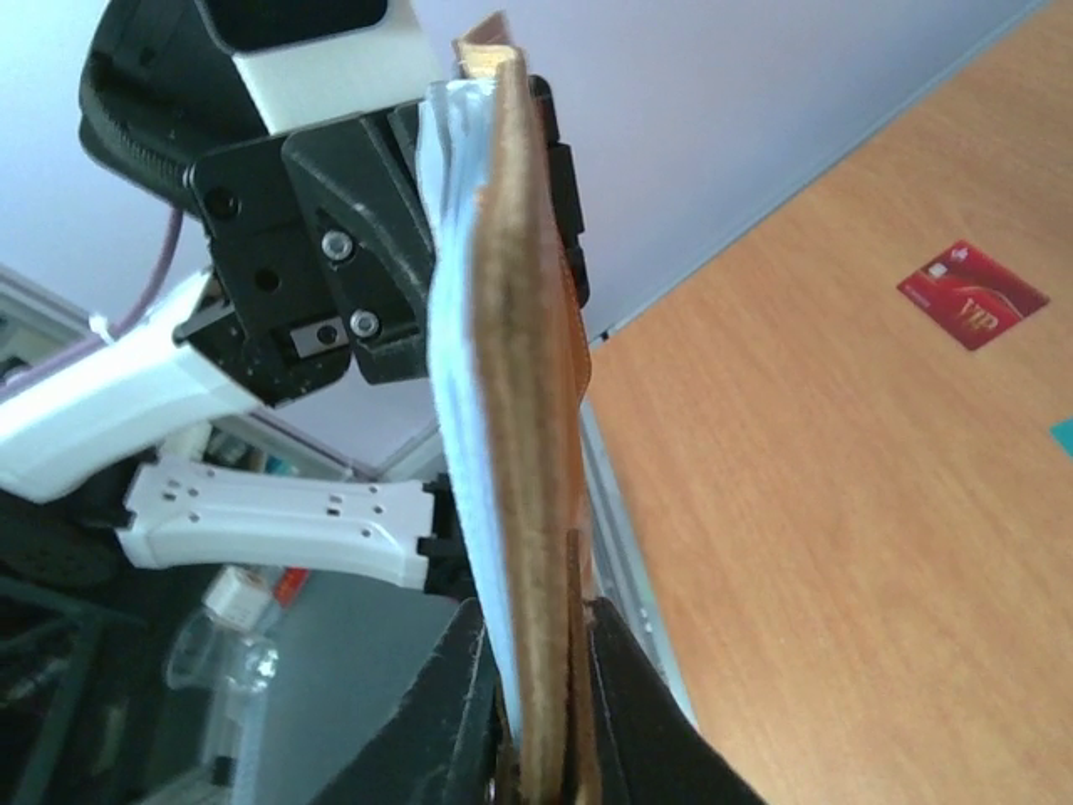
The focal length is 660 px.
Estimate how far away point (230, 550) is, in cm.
42.6
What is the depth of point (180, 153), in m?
0.22
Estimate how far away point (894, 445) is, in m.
0.43
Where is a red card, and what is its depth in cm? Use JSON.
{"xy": [969, 294], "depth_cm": 44.5}
